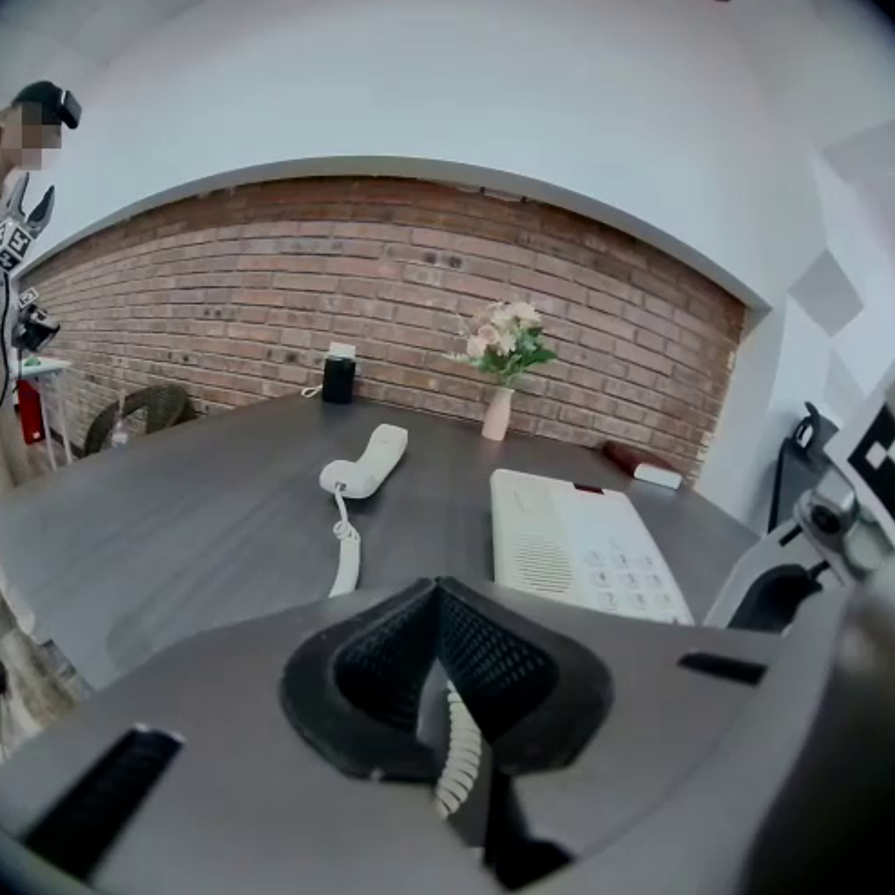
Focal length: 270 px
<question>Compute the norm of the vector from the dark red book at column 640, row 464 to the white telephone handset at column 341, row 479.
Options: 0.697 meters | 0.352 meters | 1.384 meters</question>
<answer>0.697 meters</answer>
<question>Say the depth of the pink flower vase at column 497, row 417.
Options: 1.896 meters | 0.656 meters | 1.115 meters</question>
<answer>0.656 meters</answer>
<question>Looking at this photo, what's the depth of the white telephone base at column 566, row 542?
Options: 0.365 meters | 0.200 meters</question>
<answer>0.200 meters</answer>
